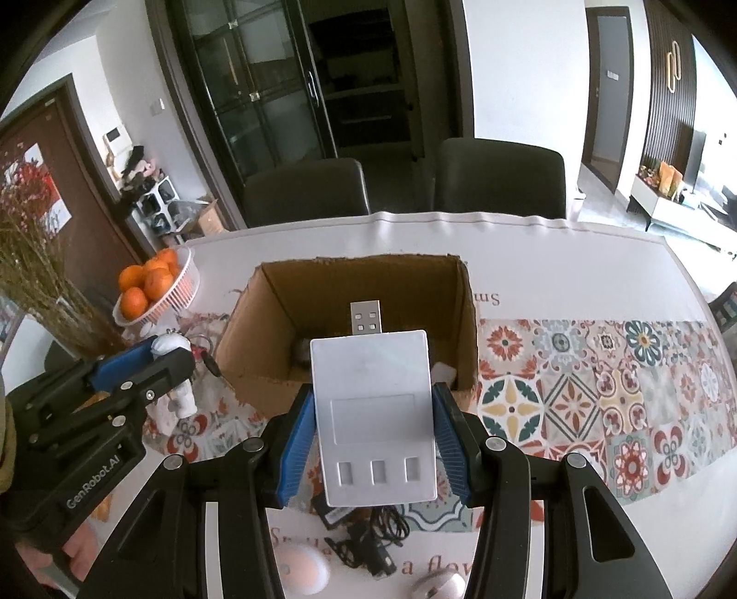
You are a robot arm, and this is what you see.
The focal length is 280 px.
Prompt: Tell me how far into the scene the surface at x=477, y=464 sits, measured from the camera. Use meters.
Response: I'd say 0.069 meters.

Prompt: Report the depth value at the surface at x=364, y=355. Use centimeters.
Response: Estimated at 11.3 centimeters.

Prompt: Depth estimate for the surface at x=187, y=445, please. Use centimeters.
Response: Depth: 33.8 centimeters.

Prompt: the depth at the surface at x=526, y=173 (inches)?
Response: About 24.1 inches.

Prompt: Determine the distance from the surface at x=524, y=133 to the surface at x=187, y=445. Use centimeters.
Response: Roughly 161.6 centimeters in a straight line.

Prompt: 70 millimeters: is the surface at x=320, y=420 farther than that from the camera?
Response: Yes.

